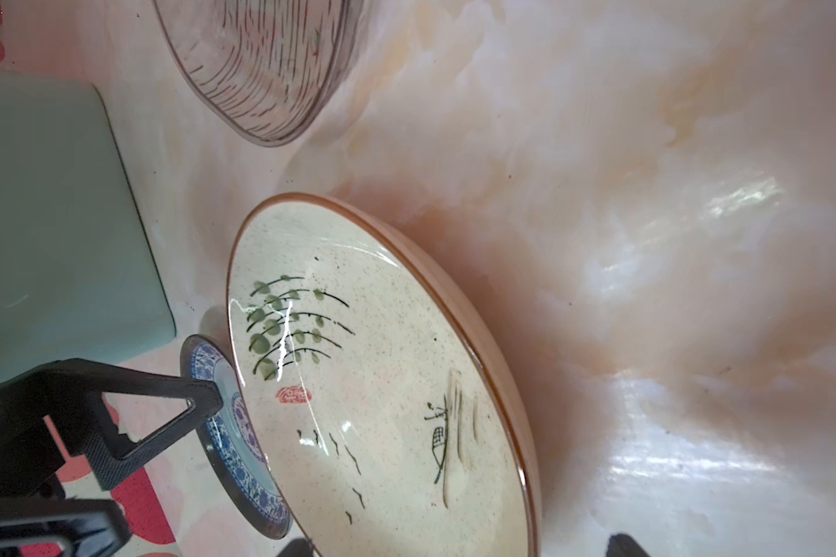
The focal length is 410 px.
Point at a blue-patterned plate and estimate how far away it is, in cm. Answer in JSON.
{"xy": [226, 433], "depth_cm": 34.9}
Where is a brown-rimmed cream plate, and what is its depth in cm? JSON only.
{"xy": [379, 389], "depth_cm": 18.4}
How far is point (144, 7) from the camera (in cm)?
23.7
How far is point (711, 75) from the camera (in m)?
0.088
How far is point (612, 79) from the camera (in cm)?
10.0
